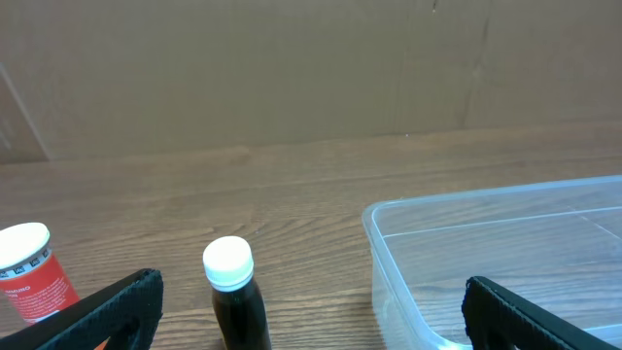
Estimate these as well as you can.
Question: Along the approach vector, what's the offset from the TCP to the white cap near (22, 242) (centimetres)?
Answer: 6.7 centimetres.

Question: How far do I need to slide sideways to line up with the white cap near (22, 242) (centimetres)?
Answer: 15.9 centimetres to the left.

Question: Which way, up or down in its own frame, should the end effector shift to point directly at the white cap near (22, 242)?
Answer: Down.

